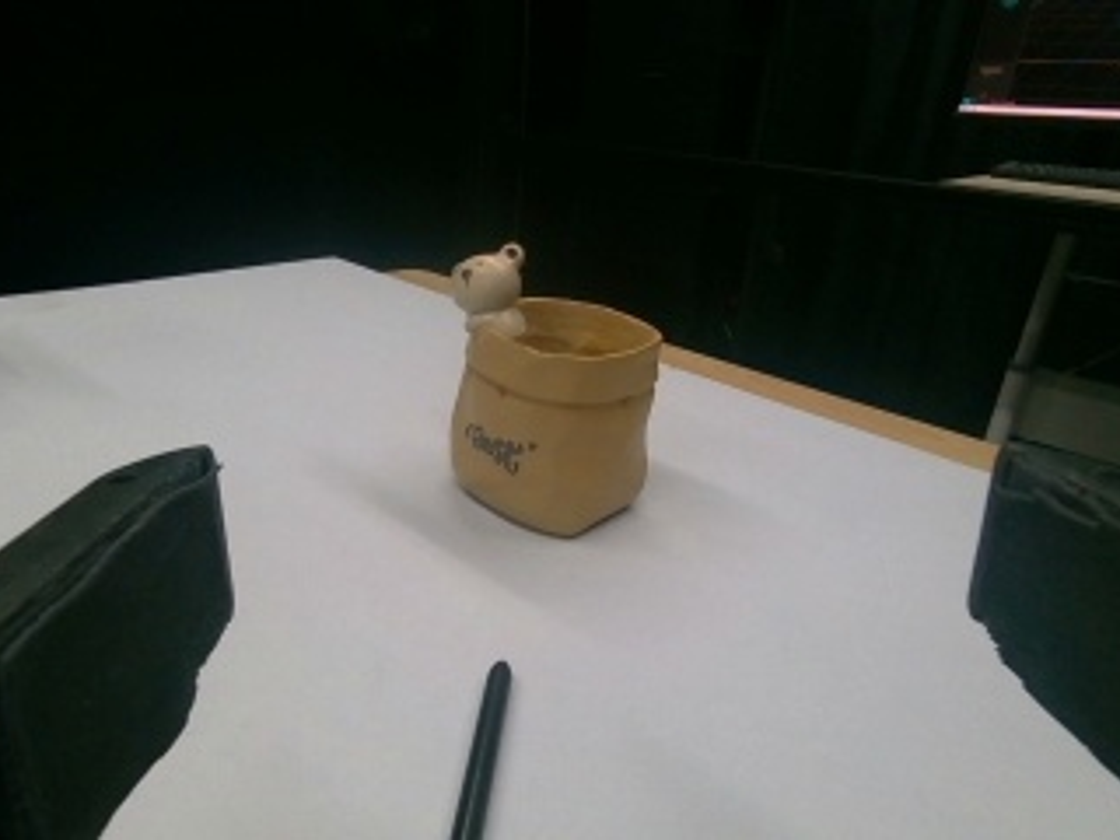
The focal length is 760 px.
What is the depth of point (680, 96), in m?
1.526
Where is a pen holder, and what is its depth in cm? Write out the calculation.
Pixel: (551, 411)
Endpoints: (457, 405), (645, 426)
Size in pixels = sqrt((645 - 457)^2 + (426 - 405)^2) = 189 px
Physical size ≈ 7.7 cm
Distance from the camera = focal length * physical size / size in pixels = 760 * 7.7 / 189 = 31.0 cm
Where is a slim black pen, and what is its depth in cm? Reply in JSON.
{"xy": [481, 761], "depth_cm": 19.7}
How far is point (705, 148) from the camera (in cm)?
157.4
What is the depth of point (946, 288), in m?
1.860
